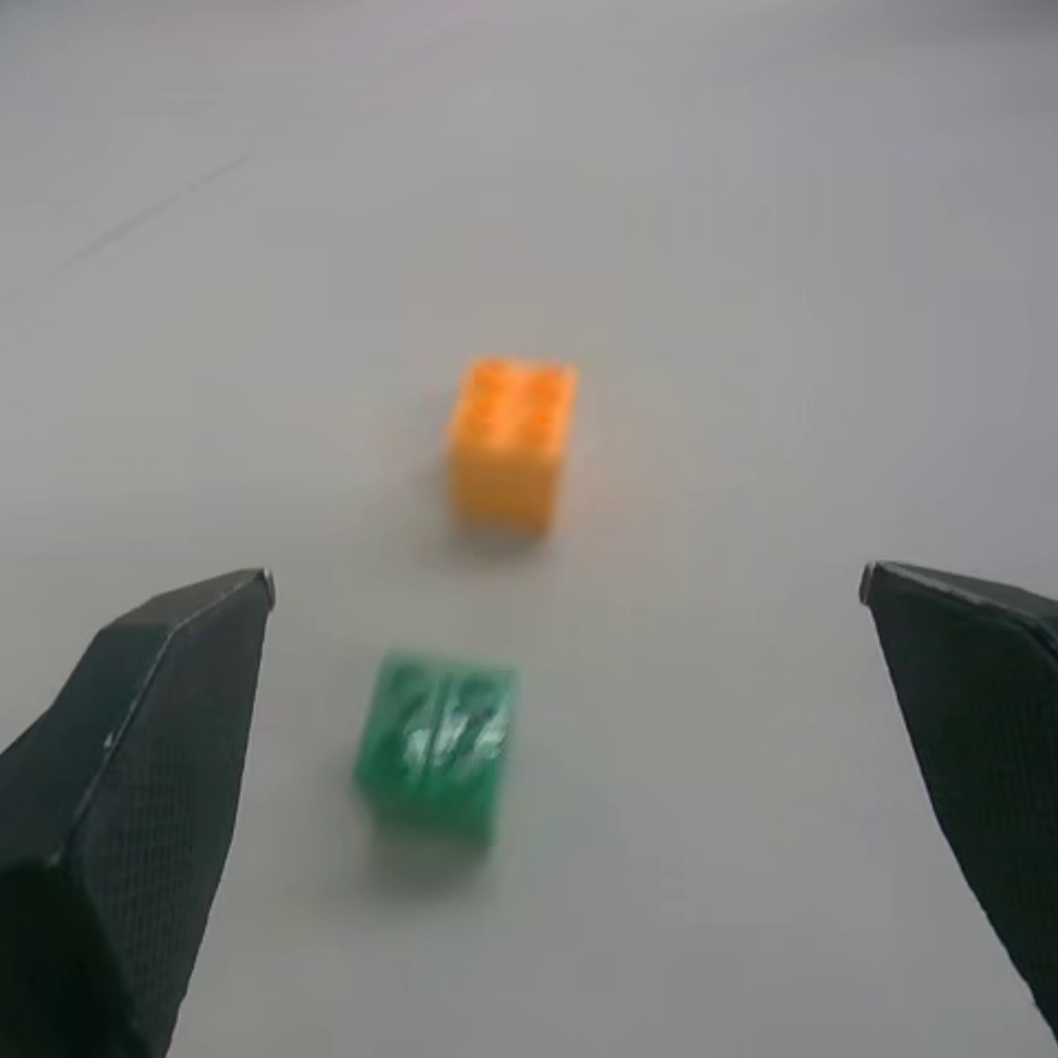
What length does the yellow-orange cube at column 514, row 439 have, in inches?
In real life, the yellow-orange cube at column 514, row 439 is about 1.9 in long.

How broad is the yellow-orange cube at column 514, row 439, in inches?
To fit around the yellow-orange cube at column 514, row 439, the fingers should spread 1.3 in.

